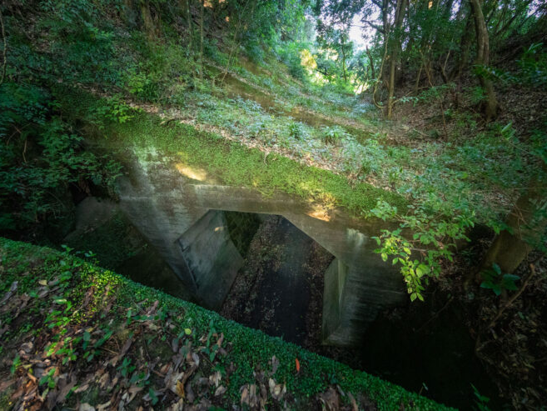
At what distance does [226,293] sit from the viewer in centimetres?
704

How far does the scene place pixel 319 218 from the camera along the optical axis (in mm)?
4017

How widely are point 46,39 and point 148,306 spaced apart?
645 centimetres

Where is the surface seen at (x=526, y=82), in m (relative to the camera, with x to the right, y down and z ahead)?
(2.71, -1.31, 2.25)

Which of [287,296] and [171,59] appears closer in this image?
[171,59]

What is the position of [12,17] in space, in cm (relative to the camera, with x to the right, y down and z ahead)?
(-600, -433, 464)

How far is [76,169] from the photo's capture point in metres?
4.54

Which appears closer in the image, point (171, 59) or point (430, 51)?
point (171, 59)

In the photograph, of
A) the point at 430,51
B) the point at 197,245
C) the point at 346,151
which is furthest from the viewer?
the point at 430,51

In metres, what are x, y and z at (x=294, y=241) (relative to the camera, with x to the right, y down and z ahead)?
(0.91, 1.57, 9.01)

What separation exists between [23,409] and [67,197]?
434 cm

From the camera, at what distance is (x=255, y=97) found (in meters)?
7.98

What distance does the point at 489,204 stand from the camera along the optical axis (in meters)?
3.57

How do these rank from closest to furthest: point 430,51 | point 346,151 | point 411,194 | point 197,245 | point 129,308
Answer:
point 129,308
point 411,194
point 346,151
point 197,245
point 430,51

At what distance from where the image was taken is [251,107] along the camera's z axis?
6206mm

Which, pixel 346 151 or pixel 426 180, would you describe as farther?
pixel 346 151

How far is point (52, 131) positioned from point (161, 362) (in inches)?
190

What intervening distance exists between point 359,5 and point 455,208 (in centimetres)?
1485

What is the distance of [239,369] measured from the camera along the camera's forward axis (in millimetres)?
2083

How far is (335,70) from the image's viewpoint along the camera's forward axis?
18602mm

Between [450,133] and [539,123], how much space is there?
1956 millimetres

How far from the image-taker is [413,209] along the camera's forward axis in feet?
11.5

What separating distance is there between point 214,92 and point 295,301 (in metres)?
7.13
